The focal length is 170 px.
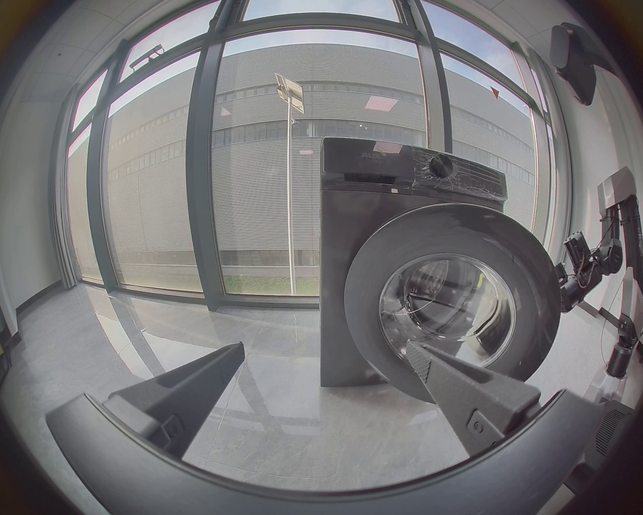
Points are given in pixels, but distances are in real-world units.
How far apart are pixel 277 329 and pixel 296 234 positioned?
22.44 inches

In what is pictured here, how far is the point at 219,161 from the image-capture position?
90.4cm

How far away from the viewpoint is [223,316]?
101.7 centimetres

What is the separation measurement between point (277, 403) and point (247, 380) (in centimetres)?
16.9

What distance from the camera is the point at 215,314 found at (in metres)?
1.023

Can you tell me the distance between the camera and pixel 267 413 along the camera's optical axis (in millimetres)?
473

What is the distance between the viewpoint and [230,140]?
0.865m

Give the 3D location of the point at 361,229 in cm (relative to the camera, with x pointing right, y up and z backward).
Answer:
(9.3, 6.4, -39.3)

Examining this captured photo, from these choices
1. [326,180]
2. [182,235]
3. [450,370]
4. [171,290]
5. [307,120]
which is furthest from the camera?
[171,290]

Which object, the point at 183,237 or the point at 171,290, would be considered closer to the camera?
the point at 183,237

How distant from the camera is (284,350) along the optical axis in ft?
2.564

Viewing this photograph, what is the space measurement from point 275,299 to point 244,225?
53.4 centimetres

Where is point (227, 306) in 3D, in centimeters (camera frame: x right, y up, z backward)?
(-66.9, -34.7, -112.6)

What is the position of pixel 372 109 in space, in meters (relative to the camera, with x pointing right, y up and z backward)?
(0.307, 0.878, -0.812)

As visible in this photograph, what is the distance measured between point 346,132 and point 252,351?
1284 millimetres

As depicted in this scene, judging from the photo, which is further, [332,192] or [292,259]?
[292,259]

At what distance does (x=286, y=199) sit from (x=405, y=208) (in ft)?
2.524

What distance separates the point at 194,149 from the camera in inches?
29.49

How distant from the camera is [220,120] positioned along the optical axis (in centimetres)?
81.8

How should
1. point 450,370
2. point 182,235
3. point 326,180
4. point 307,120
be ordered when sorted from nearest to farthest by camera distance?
point 450,370, point 326,180, point 307,120, point 182,235

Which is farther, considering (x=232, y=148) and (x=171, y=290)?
(x=171, y=290)

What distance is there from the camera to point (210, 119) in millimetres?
795

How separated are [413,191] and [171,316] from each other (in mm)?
1486
